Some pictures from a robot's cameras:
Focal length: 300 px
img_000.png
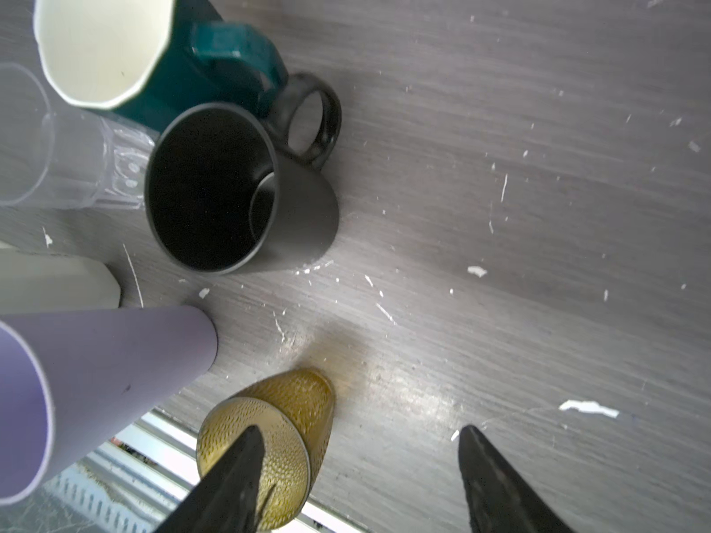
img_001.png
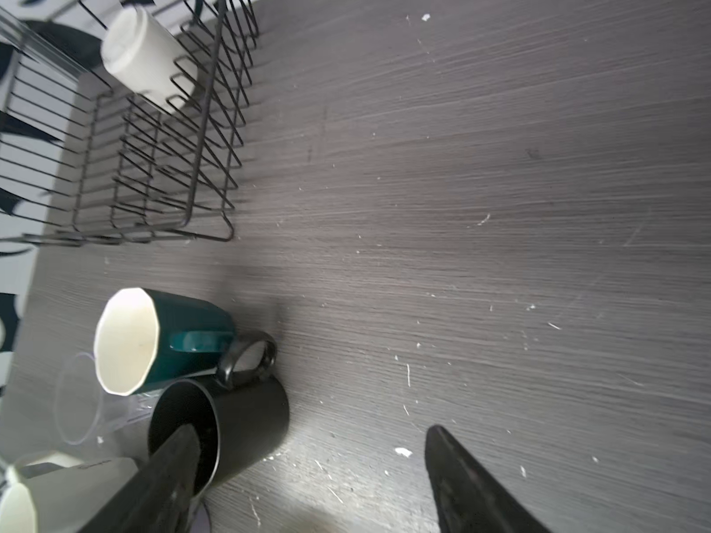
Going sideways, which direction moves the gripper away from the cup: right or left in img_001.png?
right

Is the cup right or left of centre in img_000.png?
left

